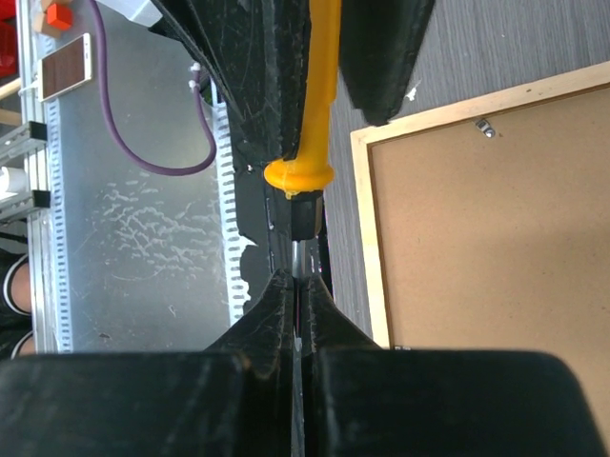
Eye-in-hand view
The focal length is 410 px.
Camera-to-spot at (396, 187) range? 36.9 centimeters
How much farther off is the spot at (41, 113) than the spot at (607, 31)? 40.5 centimeters
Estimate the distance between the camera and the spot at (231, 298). 47.4 centimeters
